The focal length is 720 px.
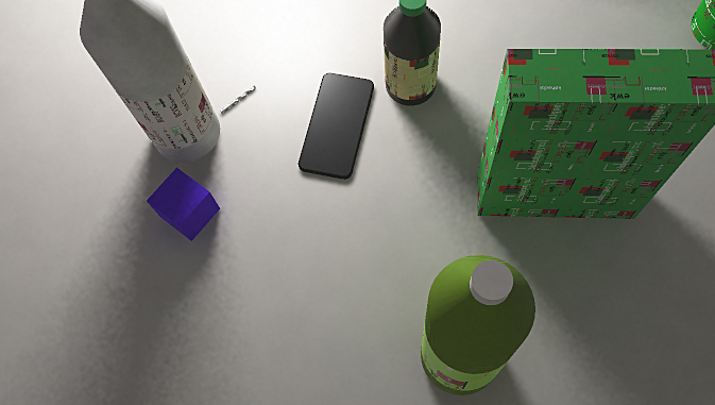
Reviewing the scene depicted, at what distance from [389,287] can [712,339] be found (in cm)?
36.2

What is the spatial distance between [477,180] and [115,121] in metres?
0.477

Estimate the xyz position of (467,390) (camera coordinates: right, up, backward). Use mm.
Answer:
(117, -198, -761)

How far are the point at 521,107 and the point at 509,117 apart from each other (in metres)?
0.019

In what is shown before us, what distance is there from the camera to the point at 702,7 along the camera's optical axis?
2.993 ft

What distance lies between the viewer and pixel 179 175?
857mm

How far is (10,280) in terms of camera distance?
0.877 m

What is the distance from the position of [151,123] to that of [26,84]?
10.77 inches

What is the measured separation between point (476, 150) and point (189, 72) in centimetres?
35.9

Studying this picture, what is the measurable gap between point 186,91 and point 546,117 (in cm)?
39.6

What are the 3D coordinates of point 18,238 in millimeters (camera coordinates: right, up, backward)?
(-423, -45, -897)

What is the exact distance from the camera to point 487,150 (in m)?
0.786

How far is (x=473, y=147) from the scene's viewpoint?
90.8 cm

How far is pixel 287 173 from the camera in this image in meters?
0.909

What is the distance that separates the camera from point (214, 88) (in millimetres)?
961

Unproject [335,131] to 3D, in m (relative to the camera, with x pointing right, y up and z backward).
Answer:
(-0.028, 0.090, -0.918)

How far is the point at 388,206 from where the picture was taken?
0.885m

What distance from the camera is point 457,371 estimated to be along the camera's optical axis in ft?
2.159
